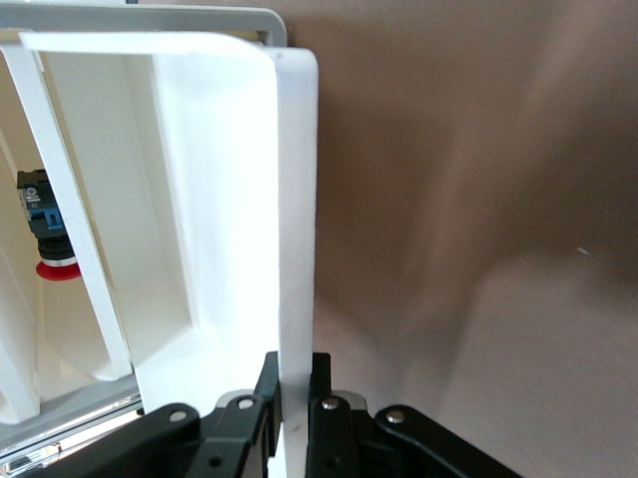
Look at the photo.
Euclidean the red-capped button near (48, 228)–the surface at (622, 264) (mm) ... 309
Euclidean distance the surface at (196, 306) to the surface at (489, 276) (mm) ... 251
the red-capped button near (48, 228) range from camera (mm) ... 253
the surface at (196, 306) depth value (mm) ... 338
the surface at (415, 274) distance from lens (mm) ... 216
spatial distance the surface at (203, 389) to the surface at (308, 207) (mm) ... 256
